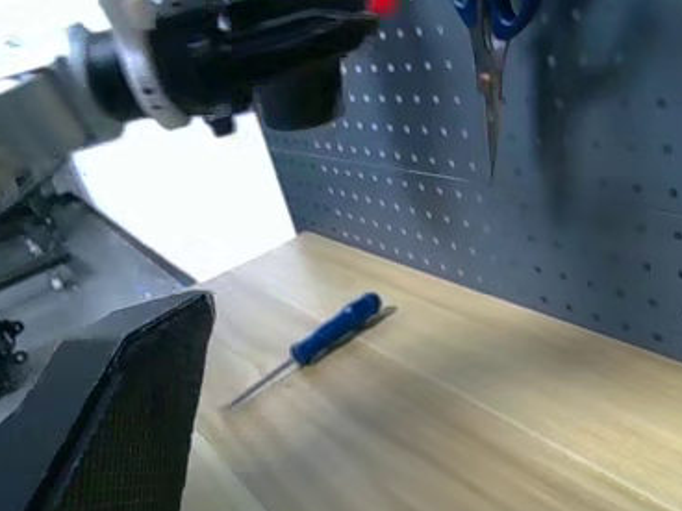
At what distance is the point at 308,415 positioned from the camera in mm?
518

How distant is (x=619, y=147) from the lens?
38.5 centimetres

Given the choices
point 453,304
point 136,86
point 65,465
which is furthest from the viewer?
point 453,304

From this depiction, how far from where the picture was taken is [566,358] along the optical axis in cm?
47.0

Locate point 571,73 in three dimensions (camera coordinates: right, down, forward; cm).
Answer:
(12.7, -10.0, 39.1)

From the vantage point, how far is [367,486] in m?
0.429

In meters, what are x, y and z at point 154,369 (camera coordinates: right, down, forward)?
(-0.021, 0.013, 0.083)

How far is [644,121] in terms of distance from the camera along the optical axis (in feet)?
1.189

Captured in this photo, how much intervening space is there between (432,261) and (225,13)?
32.2 centimetres

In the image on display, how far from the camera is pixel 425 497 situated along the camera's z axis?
404 mm

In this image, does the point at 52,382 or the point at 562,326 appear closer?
the point at 52,382

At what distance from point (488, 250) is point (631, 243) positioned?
142mm

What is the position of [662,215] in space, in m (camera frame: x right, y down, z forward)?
(0.174, -0.022, 0.380)

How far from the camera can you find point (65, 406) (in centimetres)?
7.1

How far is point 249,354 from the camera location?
24.73 inches

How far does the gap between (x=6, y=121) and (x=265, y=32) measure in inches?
5.28

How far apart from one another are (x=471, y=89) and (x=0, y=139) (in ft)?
0.906

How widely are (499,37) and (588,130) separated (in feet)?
0.243

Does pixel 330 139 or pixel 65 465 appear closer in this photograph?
pixel 65 465

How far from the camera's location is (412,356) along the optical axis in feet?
1.767

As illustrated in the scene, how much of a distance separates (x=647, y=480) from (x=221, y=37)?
30.7cm

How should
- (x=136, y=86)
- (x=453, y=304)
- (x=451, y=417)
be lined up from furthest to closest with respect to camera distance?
(x=453, y=304) > (x=451, y=417) > (x=136, y=86)

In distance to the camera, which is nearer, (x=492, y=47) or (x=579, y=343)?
(x=492, y=47)
